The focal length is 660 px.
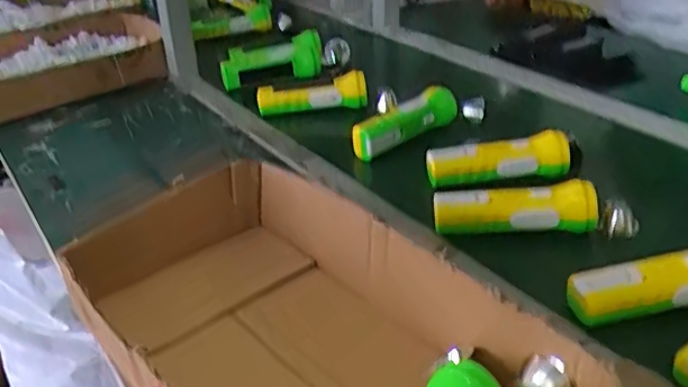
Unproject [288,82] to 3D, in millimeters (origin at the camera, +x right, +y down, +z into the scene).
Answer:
(-92, -184, 1100)

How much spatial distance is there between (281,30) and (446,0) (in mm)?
460

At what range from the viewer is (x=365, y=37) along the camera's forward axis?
53.54 inches

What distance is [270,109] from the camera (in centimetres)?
100.5

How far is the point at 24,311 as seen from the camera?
1142 mm

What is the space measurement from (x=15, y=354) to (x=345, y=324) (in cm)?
77.9

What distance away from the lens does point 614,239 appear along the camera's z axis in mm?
711

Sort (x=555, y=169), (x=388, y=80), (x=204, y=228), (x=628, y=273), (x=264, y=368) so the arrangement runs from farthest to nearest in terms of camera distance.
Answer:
1. (x=388, y=80)
2. (x=555, y=169)
3. (x=204, y=228)
4. (x=264, y=368)
5. (x=628, y=273)

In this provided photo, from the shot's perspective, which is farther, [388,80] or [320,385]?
[388,80]

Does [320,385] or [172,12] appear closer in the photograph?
[320,385]

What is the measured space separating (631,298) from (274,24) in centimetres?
100.6

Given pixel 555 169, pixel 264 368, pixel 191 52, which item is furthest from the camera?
pixel 191 52

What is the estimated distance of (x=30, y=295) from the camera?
1.120 meters

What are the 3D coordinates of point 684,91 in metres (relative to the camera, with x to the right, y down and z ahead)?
(0.497, -0.149, 0.971)

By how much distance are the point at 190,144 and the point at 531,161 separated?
54.6 centimetres

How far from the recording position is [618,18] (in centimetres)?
174.1

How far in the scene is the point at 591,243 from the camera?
71.1cm

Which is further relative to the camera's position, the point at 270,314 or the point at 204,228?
the point at 204,228

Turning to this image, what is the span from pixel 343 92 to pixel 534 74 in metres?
0.363

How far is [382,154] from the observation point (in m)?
0.880

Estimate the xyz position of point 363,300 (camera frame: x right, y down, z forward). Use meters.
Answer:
(0.020, 0.107, 0.661)

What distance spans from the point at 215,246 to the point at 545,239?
1.152ft

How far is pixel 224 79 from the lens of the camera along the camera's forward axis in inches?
43.88
